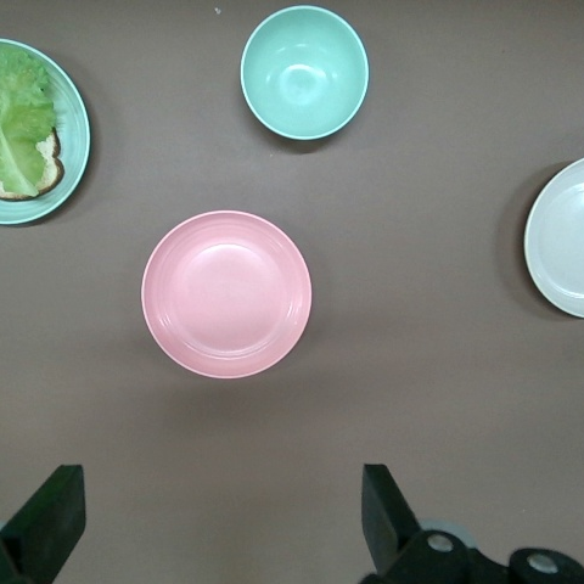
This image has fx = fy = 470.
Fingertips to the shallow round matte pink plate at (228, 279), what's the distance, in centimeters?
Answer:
Around 41.4 centimeters
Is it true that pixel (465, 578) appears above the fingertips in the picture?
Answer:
No
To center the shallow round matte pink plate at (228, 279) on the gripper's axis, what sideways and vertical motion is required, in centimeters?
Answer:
2.2 centimeters left, 4.8 centimeters up
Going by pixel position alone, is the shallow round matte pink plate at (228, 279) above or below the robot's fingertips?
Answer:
Above
